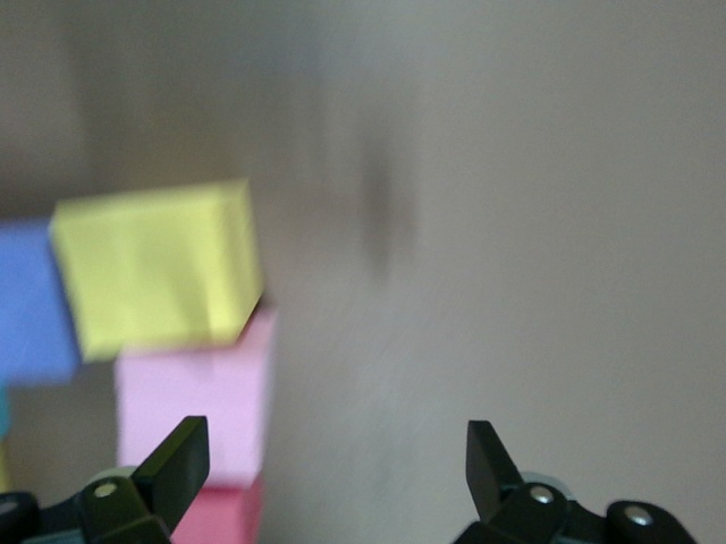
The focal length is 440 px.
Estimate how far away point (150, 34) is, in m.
0.207
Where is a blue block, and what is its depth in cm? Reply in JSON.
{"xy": [39, 350], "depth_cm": 18.2}
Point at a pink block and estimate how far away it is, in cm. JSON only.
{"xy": [222, 384], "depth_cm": 18.6}
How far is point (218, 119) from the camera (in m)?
0.219
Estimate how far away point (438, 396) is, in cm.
26.7
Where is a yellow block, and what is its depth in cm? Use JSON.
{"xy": [160, 265], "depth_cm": 17.5}
